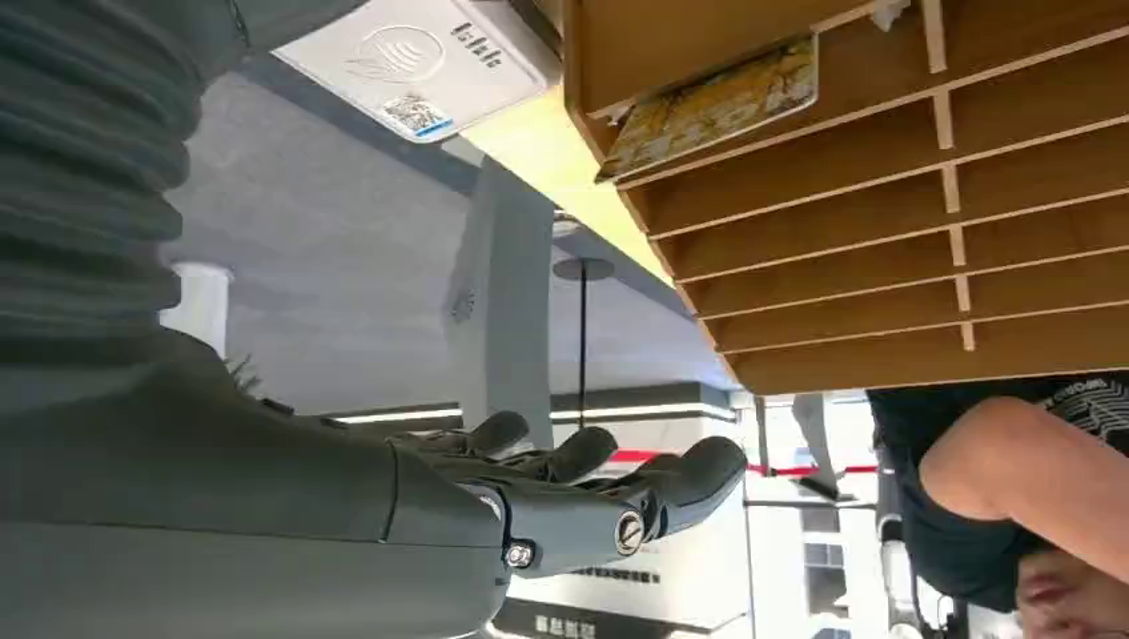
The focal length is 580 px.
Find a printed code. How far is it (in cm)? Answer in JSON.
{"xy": [416, 112], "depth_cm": 24.6}
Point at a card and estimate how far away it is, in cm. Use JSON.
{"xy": [711, 115], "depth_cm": 14.2}
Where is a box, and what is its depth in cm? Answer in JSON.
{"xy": [434, 64], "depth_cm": 21.9}
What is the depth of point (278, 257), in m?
2.56
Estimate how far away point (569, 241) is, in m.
2.34
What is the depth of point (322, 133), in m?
1.64
